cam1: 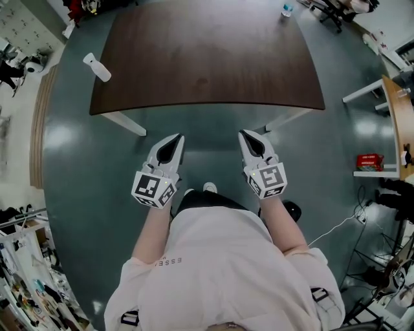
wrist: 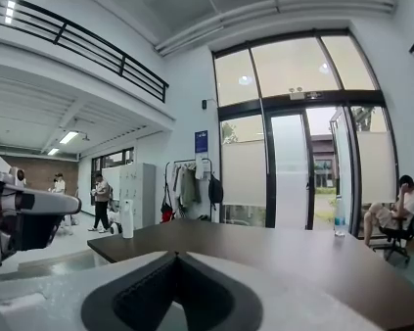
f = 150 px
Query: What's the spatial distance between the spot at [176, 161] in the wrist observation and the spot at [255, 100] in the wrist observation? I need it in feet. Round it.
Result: 7
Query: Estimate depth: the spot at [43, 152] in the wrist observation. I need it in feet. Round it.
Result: 12
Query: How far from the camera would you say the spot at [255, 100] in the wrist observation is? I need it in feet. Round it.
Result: 10
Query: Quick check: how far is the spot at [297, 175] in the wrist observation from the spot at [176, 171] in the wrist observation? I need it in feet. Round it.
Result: 7
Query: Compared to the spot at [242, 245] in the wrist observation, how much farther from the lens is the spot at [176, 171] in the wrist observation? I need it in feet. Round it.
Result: 7
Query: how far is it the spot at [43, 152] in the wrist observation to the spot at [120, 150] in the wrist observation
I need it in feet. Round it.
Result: 11
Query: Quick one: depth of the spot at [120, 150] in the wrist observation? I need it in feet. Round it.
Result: 14
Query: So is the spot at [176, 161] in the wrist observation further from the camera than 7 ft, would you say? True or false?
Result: True
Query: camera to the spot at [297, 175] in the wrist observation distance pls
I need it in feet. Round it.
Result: 8
